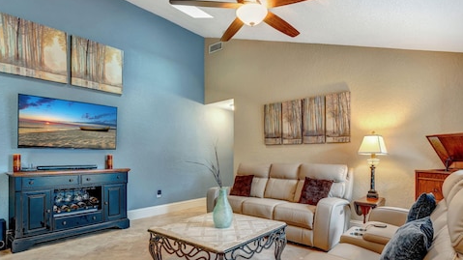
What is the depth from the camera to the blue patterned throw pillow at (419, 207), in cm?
186.2
